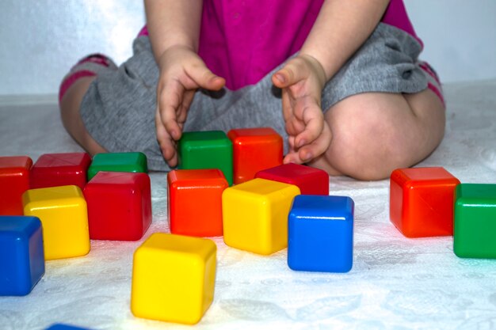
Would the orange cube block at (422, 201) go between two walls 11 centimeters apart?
yes
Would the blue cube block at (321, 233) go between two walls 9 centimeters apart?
yes
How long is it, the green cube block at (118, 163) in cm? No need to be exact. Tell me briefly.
That's around 5 centimeters.
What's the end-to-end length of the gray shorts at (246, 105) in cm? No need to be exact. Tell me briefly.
Probably 37 centimeters.
